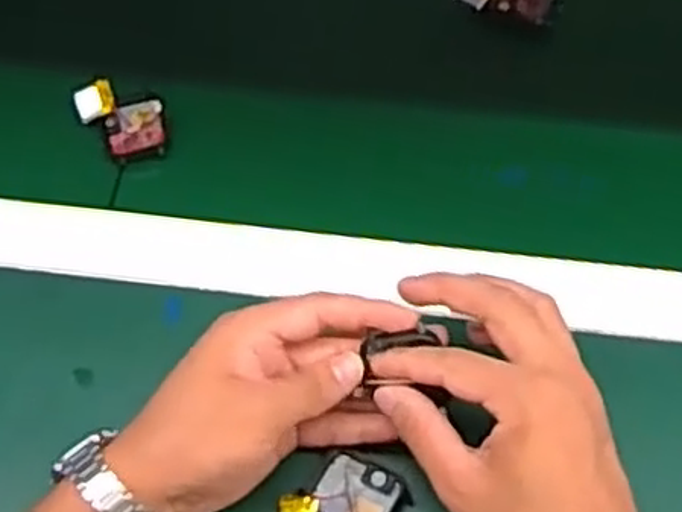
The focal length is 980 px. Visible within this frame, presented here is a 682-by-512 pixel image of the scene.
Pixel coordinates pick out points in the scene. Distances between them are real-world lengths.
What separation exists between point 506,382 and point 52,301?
248mm

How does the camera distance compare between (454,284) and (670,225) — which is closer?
(454,284)

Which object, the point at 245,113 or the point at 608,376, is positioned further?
the point at 245,113

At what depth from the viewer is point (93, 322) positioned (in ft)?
1.674

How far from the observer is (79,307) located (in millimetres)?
512

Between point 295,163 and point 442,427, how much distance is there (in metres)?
0.267

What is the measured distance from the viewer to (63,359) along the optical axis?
0.503 metres

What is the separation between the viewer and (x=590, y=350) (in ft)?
1.646

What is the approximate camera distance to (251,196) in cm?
62.8

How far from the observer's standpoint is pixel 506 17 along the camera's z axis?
0.602 m

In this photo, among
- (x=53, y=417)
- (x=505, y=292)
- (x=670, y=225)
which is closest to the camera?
(x=505, y=292)

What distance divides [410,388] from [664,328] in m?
0.161

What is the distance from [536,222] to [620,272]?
77 mm

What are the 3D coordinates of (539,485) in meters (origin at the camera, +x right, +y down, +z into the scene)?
(0.078, 0.090, 0.382)

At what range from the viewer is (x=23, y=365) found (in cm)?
50.2

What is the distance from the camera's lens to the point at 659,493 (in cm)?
46.7

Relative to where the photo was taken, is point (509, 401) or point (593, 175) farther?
point (593, 175)

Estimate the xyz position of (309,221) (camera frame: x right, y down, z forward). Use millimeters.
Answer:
(-20, -22, 639)

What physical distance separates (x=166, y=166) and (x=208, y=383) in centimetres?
22.5

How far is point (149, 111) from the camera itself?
1.881ft

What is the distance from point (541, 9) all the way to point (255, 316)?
28.9 cm

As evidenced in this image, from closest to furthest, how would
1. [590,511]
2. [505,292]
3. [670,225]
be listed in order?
1. [590,511]
2. [505,292]
3. [670,225]

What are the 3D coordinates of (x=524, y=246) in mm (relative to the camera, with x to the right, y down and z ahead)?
(120, -6, 638)
